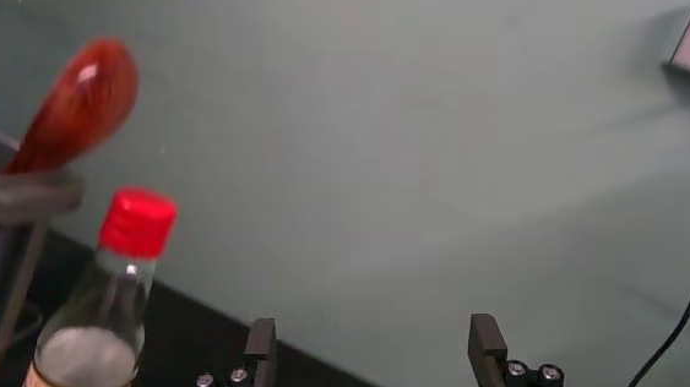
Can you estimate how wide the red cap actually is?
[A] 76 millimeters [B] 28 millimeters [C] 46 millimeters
[B]
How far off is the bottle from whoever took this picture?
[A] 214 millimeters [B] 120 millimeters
[A]
